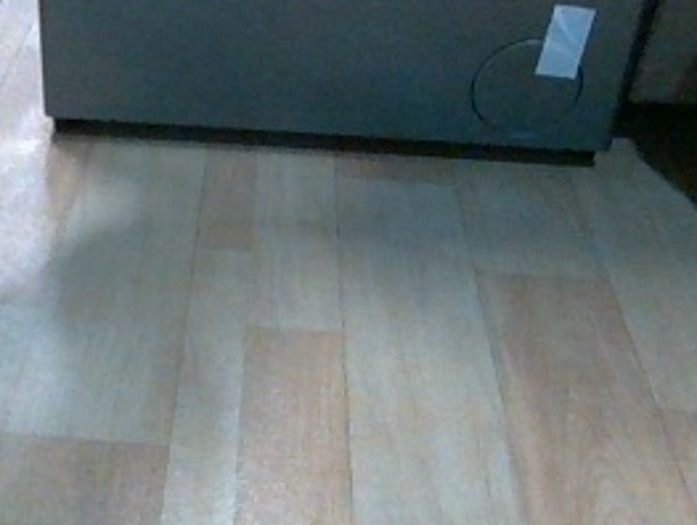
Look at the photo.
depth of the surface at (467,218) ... 109.8cm
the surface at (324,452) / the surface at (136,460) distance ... 14.4cm
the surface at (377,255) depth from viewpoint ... 102.8cm
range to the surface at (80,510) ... 74.6cm
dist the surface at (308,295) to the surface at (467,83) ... 29.3cm
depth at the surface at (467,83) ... 109.4cm
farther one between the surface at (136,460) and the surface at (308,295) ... the surface at (308,295)
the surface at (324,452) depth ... 82.5cm
